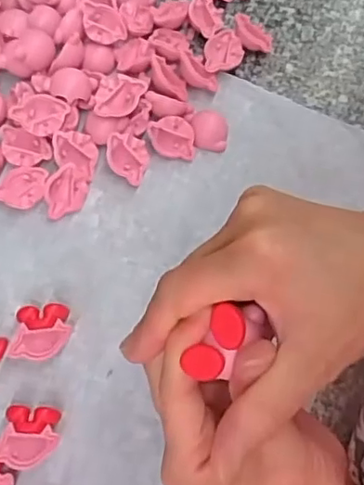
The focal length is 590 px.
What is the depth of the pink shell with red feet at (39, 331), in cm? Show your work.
Endpoints: (15, 331), (72, 331)
Actual size ≈ 3.5 cm
Size in the image = 72 − 15 = 57 px
Depth = focal length × actual size / size in the image = 590 × 3.5 / 57 = 36.2 cm
